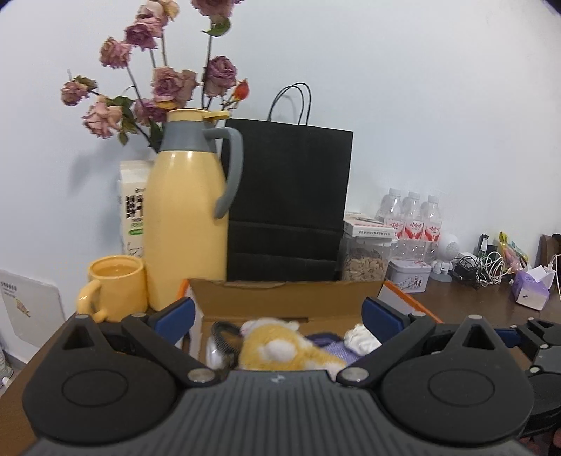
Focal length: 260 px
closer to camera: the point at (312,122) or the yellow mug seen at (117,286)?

The yellow mug seen at (117,286).

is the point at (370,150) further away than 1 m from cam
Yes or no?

No.

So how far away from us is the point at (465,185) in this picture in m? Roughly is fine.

Approx. 0.64 m.

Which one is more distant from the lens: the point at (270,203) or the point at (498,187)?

The point at (498,187).

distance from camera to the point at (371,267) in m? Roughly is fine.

Approx. 0.53 m.

